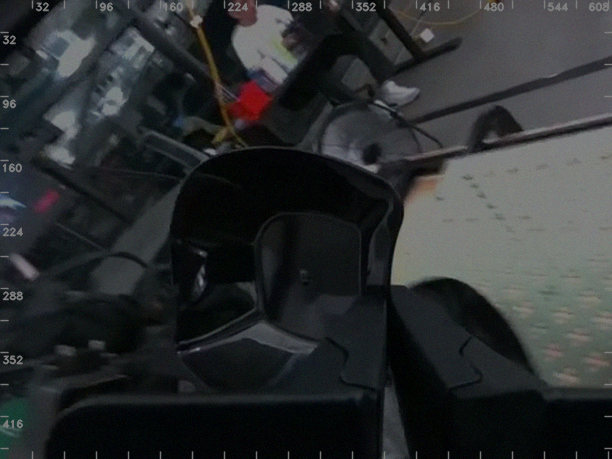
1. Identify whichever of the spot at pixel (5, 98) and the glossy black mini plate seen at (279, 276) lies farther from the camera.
the spot at pixel (5, 98)
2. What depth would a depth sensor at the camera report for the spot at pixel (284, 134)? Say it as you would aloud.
ten feet
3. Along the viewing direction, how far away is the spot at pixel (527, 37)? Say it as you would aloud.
seven feet
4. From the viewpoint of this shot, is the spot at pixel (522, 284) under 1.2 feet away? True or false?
true
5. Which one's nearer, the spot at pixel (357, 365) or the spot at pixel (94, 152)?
the spot at pixel (357, 365)
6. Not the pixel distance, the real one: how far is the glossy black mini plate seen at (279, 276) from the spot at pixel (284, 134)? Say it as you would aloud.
ten feet
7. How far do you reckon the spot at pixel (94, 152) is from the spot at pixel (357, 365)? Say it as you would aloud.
thirteen feet
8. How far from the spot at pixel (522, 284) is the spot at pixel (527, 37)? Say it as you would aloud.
eight feet
